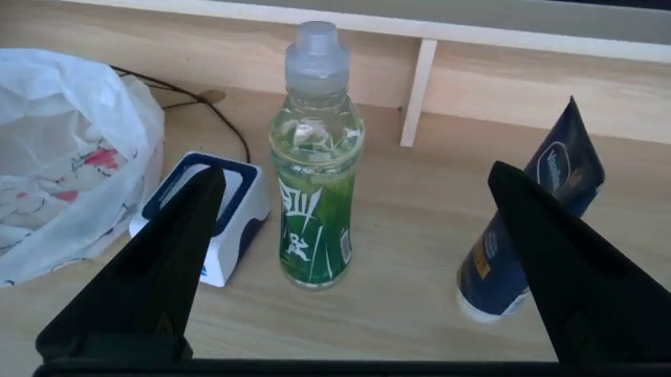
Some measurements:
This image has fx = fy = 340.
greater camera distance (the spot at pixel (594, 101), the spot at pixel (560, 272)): The spot at pixel (594, 101)
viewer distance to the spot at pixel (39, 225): 37.6 cm
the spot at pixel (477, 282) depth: 28.1 cm
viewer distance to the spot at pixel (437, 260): 36.3 cm
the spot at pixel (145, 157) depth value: 39.8 cm
